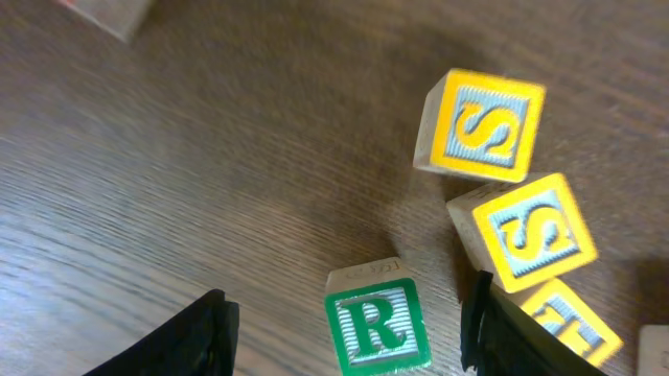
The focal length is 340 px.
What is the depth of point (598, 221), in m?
0.14
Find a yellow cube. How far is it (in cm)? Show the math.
Position in the image: (549, 302)
Edges: (534, 288), (609, 357)
Apparent size = sqrt((609 - 534)^2 + (357 - 288)^2) = 102 px
Physical size ≈ 3.2 cm
Distance = focal length * physical size / apparent size = 340 * 3.2 / 102 = 10.7 cm
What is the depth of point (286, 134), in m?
0.14
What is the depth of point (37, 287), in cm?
15.0
